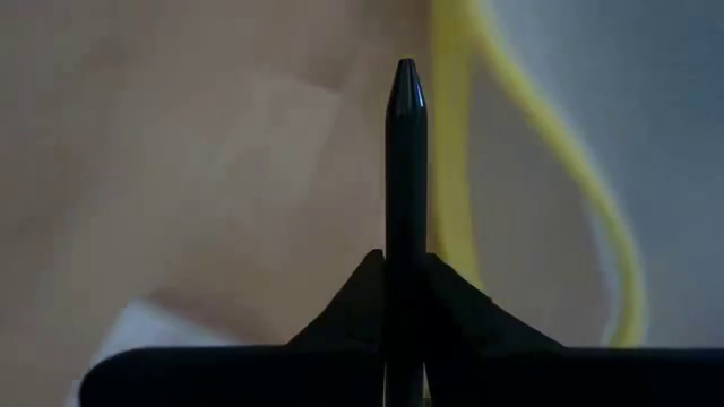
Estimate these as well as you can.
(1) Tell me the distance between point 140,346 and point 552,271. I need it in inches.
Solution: 7.2 inches
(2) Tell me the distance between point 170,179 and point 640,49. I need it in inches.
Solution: 9.2 inches
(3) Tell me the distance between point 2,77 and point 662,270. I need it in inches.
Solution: 12.0 inches
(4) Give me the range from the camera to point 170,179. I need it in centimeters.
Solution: 15.1 centimeters
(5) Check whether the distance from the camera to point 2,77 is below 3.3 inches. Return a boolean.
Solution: false
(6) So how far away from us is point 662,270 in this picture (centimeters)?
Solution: 18.1 centimeters
